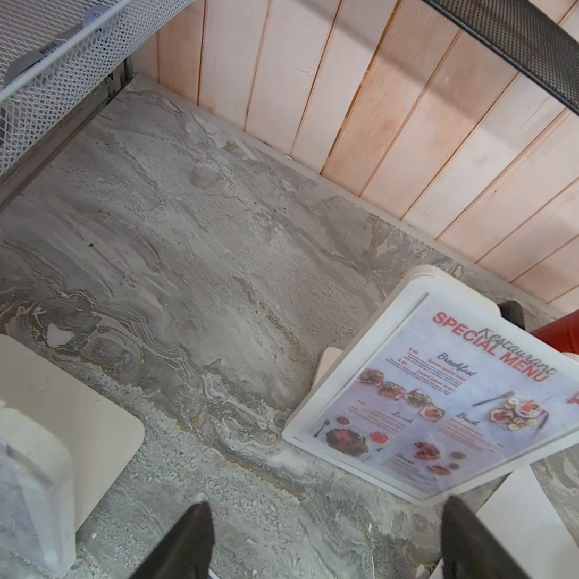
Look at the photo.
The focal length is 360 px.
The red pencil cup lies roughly 40.4 cm from the fingertips.
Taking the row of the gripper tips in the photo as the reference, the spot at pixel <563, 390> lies above it.
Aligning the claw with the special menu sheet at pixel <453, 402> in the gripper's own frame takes 8.9 cm to the right and 7.8 cm down.
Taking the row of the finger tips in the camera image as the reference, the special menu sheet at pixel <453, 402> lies above it.
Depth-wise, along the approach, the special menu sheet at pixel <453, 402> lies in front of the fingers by 13.3 cm.
